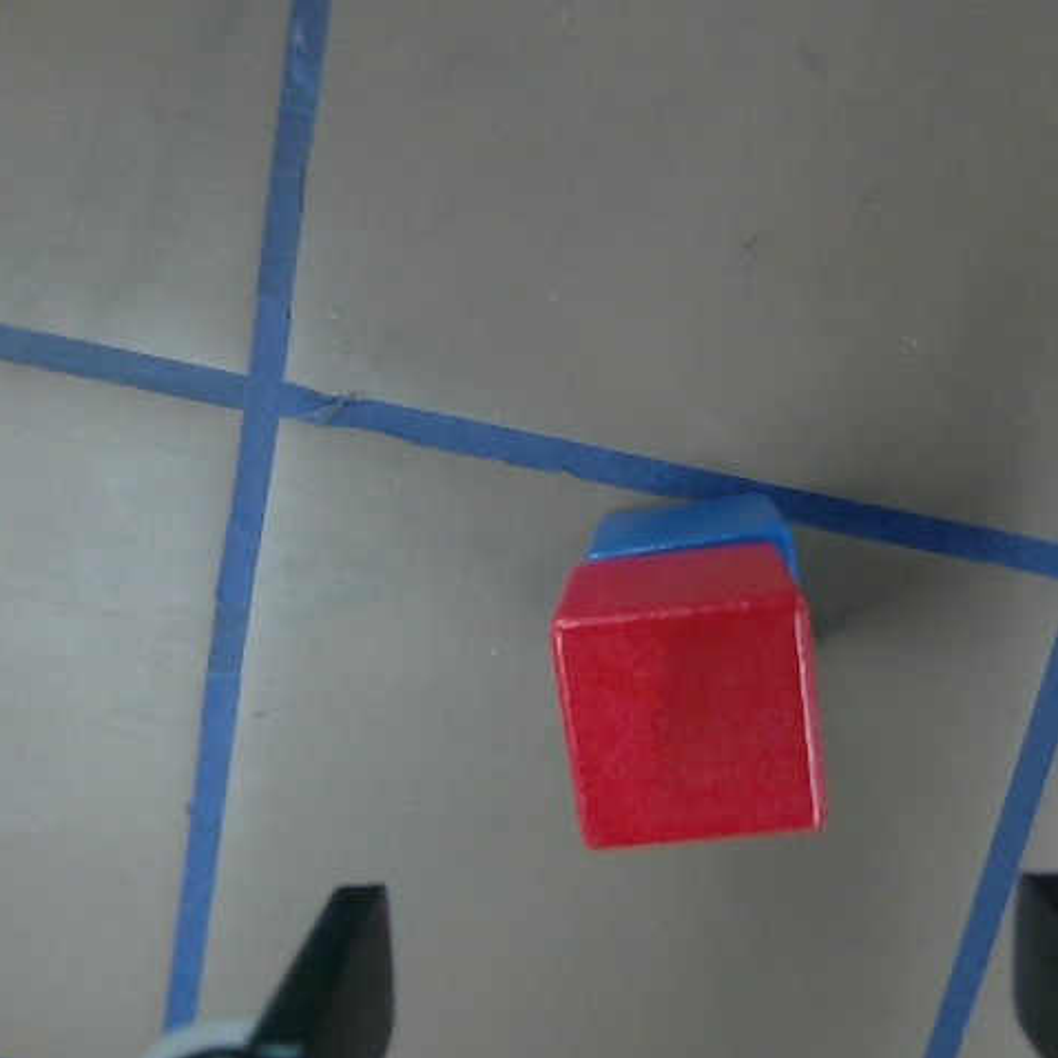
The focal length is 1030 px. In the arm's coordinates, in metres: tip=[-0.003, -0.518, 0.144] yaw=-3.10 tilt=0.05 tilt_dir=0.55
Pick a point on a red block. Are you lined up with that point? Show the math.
Red block: at (682, 651)
Going straight down, the gripper lands at: (689, 794)
Offset right in the image ≈ -0.001 m
Offset up in the image ≈ 0.029 m
Image right, in the arm's axes = (cos(yaw), sin(yaw)) = (cos(-3.10), sin(-3.10)) = (-0.999, -0.042)
Image up, in the arm's axes = (-sin(yaw), cos(yaw)) = (0.042, -0.999)
Move = offset right · image right + offset up · image up = -0.001 · (-0.999, -0.042) + 0.029 · (0.042, -0.999) = (0.002, -0.029) m
Goal = tip + move = (-0.003, -0.518) + (0.002, -0.029) = (-0.001, -0.547) m
Length of the move = √(0.002² + (-0.029)²) = 0.029 m
Lined up (within 0.02 m)? 0.029 ≥ 0.02, so no
